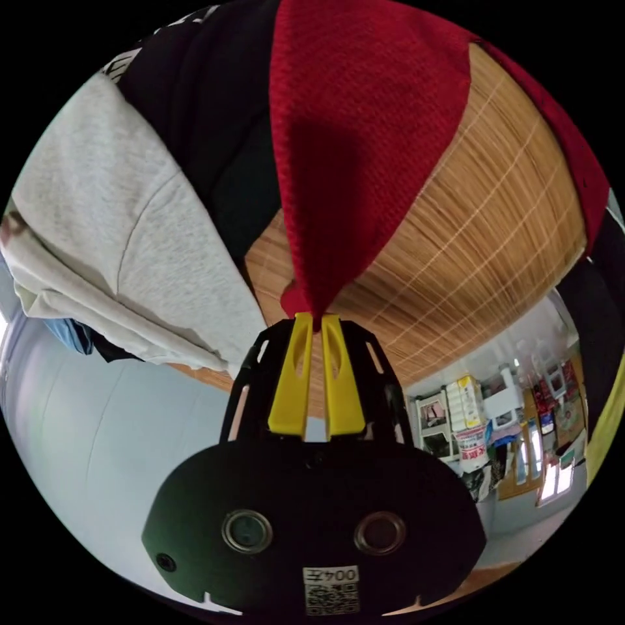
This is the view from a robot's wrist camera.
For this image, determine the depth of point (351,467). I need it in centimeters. 4.4 centimeters from the camera.
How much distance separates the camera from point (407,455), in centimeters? It's about 4.5 centimeters away.
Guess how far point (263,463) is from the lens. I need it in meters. 0.044 meters, roughly.
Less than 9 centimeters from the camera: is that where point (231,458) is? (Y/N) Y.
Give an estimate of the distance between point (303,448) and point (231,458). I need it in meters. Looks like 0.023 meters.
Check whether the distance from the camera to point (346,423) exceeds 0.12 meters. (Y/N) N.
